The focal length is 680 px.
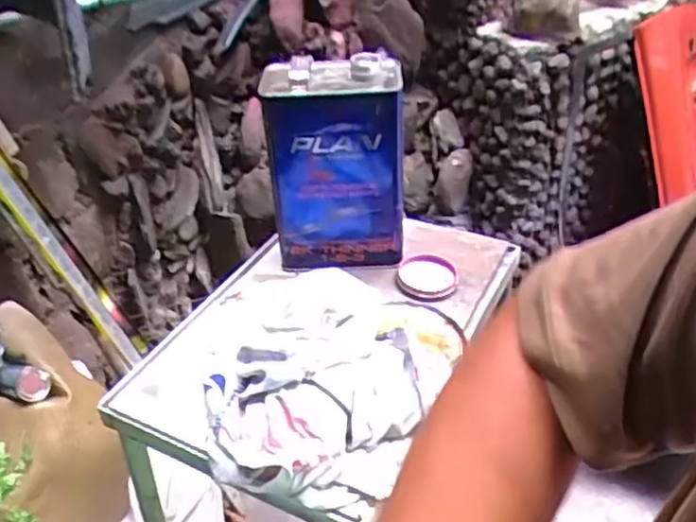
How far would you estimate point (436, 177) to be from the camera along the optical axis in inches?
74.07

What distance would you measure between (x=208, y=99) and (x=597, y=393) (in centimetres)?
162.1

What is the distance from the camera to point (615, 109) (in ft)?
5.466

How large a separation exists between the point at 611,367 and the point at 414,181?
1.598m

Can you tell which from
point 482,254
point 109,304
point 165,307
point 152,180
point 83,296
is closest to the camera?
point 482,254

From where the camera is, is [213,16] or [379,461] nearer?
[379,461]

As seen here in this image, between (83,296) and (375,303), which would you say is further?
(83,296)

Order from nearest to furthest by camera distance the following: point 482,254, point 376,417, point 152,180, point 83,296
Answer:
point 376,417
point 482,254
point 83,296
point 152,180

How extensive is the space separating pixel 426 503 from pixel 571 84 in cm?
143.0

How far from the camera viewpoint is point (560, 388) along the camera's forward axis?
1.090 ft

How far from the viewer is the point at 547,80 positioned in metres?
1.518

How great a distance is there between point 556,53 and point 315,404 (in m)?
1.118

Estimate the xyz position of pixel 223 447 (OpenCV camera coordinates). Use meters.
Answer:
(-0.120, 0.181, 0.655)

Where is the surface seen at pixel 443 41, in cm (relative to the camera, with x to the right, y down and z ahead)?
(23.2, -53.6, 164.9)

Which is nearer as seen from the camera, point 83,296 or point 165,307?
point 83,296

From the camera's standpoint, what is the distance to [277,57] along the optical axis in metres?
1.886

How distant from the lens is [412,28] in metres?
1.691

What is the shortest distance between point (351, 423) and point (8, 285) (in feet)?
3.627

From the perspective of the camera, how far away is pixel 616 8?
1468 millimetres

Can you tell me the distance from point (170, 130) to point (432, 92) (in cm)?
70.3

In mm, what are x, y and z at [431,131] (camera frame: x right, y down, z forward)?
(230, -355, 1859)

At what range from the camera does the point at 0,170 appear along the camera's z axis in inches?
46.65

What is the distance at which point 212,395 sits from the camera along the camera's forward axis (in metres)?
0.711
